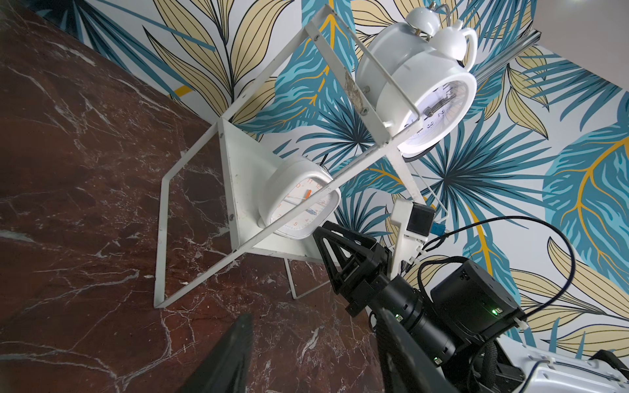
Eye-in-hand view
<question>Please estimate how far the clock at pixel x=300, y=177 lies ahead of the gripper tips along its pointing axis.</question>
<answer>Estimated 16 centimetres.</answer>
